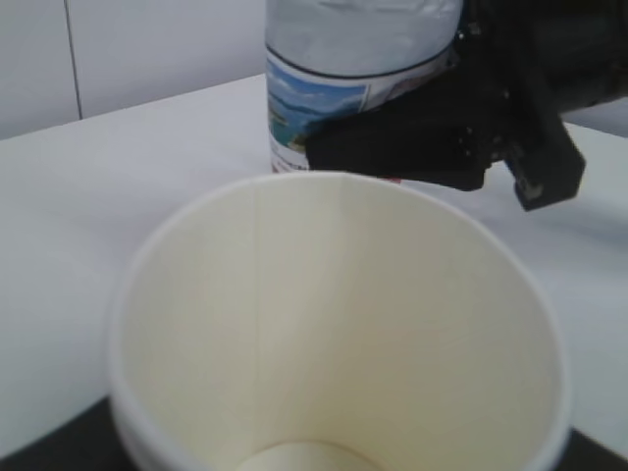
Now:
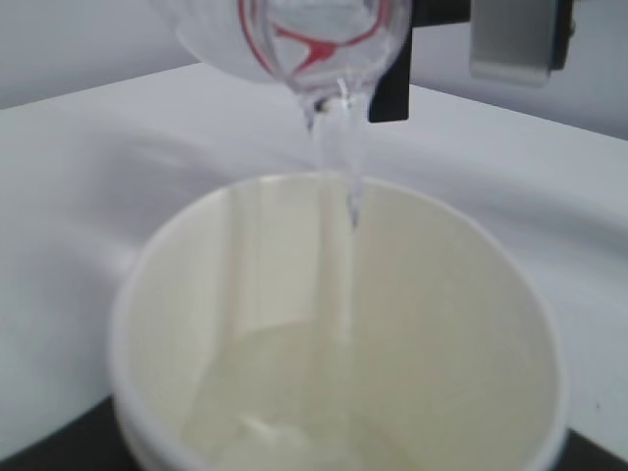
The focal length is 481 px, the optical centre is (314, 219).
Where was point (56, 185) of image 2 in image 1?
[144, 191]
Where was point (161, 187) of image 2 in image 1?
hidden
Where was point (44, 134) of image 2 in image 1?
[127, 143]
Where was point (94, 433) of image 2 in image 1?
on the gripper
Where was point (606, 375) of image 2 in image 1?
out of view
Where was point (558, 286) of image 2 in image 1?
out of view
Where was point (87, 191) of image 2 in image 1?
[173, 197]
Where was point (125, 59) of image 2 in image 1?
[192, 72]
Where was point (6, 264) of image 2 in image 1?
[111, 262]
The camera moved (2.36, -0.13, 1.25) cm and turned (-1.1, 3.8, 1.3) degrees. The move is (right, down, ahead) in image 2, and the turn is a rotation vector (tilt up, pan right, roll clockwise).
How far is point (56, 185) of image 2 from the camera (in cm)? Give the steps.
Match in image 1: (144, 191)
Lens distortion: small
Without the rotation = (144, 191) rotated by (1.1, -3.8, -1.3) degrees = (106, 185)
Parallax in x = 106 - 56 = 50 px
Pixels from centre = 106 - 314 = -208 px
Depth = (focal length * move right - pixels from centre * move ahead) / parallax = (481 * 2.36 - (-208) * 1.25) / 50 = (1135.16 - (-260)) / 50 = 1395.16 / 50 = 27.9 cm
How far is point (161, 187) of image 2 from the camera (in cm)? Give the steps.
Match in image 1: hidden, so can't triangulate
Depth ≈ 30.1 cm
